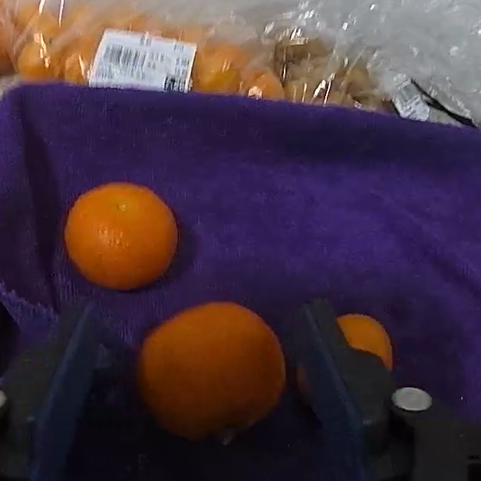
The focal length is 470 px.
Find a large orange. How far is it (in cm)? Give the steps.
Location: (118, 229)
Edges: (66, 222), (175, 249)
Span in pixels = √((175 - 66)² + (249 - 222)²) = 112 px
Real span ≈ 4.0 cm
Distance = focal length × real span / span in pixels = 470 × 4.0 / 112 = 16.8 cm
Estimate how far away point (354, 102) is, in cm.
27.9
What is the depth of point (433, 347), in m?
0.174
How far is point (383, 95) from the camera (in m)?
0.284
